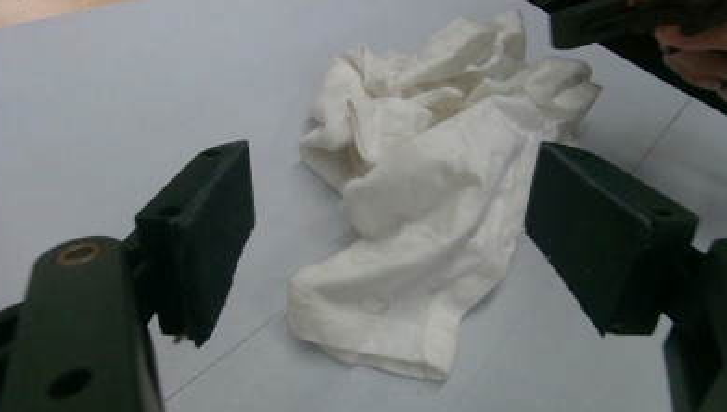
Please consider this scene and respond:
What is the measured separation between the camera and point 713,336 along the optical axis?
0.063 metres

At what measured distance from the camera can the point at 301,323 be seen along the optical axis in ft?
0.649

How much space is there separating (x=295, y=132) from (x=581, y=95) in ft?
0.714

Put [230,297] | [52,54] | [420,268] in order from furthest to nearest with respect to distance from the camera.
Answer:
[52,54], [420,268], [230,297]

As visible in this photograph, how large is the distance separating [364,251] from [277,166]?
0.087m

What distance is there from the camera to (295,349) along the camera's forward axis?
0.647 feet

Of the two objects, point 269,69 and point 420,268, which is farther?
point 269,69

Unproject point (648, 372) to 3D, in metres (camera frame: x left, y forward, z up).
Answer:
(-0.164, 0.229, -0.096)

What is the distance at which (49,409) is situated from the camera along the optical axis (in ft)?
0.152

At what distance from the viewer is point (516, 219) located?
10.62 inches

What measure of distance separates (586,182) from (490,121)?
170mm

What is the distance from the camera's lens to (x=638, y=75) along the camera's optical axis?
43.3 cm

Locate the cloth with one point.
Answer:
(436, 186)

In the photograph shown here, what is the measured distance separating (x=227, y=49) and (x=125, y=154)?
0.425 ft

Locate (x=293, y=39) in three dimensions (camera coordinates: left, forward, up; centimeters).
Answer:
(6.1, 34.9, 14.5)

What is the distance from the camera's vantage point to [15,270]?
0.630ft

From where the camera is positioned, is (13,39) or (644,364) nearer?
(644,364)

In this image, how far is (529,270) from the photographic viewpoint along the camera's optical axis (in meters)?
0.255
